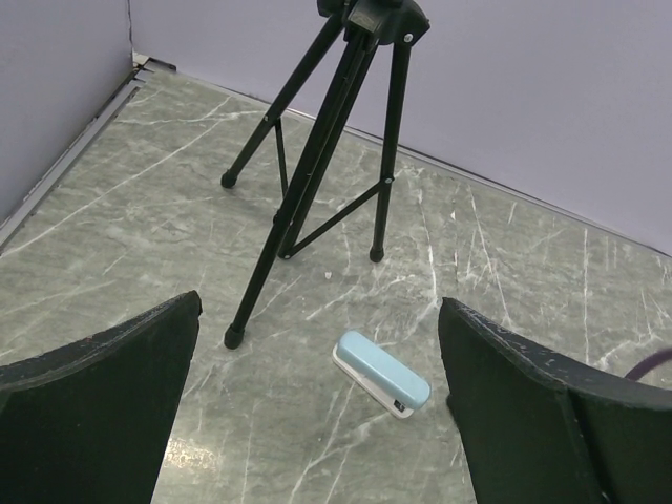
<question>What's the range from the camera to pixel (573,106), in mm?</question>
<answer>612</answer>
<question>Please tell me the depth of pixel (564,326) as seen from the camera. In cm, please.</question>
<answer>58.4</answer>
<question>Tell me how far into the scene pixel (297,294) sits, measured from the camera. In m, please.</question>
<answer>0.478</answer>
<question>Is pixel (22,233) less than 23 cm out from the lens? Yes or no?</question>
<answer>No</answer>
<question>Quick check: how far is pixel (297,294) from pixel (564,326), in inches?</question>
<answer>15.4</answer>
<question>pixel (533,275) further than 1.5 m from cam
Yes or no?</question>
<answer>No</answer>
